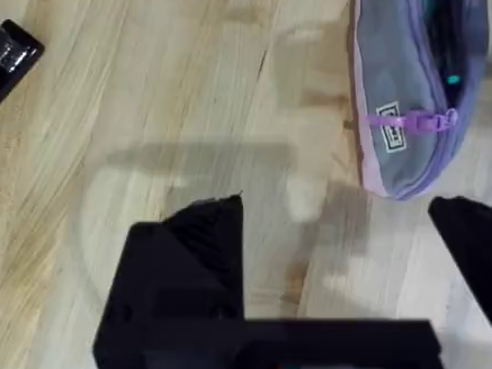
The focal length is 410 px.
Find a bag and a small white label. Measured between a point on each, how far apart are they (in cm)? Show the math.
Bag: at (421, 7), depth ≈ 31.2 cm
Small white label: at (394, 134), depth ≈ 33.1 cm
Gap across the image ≈ 9.6 cm
Depth gap = 33.1 - 31.2 = 1.9 cm
Distance = √(gap across the image² + depth gap²) = √(9.6² + 1.9²) = 9.8 cm
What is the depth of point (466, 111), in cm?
30.8
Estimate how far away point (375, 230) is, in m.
0.39
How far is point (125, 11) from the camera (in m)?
0.39
